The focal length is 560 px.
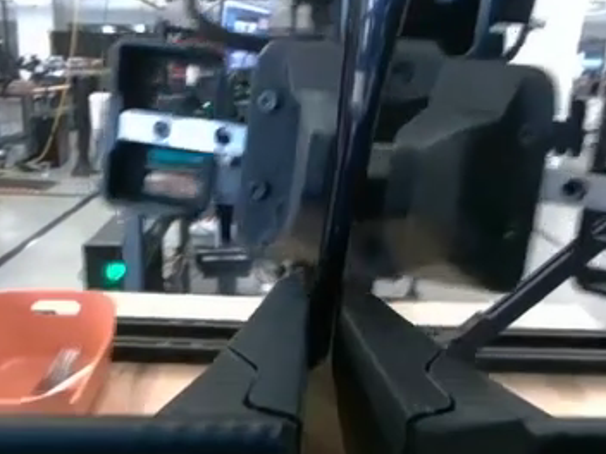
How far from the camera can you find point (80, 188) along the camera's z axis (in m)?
4.891

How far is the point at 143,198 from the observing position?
0.181 meters

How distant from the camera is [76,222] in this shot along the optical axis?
4.030 m

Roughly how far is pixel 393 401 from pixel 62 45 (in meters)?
5.819

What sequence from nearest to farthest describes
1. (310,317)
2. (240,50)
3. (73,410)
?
(310,317) → (240,50) → (73,410)

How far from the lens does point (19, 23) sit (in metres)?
5.050

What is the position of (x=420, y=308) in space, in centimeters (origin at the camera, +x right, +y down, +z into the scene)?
(15.3, 10.6, 74.1)

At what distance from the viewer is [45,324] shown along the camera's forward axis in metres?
0.577

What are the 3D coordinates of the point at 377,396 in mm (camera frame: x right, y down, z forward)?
(9, 21, 71)

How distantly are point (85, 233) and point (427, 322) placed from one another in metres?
3.577

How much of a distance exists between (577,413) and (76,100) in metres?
5.615

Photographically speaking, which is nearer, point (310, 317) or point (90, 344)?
point (310, 317)

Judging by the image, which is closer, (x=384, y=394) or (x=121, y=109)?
(x=384, y=394)

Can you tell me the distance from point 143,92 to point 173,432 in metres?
0.163

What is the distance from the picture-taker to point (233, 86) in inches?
7.08

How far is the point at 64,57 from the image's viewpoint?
5.179m

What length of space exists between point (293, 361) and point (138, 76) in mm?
137

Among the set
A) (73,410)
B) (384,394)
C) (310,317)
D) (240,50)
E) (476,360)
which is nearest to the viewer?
(384,394)

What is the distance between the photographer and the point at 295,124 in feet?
0.493

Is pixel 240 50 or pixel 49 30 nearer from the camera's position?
pixel 240 50

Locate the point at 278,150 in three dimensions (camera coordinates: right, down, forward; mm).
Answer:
(-7, -21, 151)

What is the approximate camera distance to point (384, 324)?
8.4 centimetres
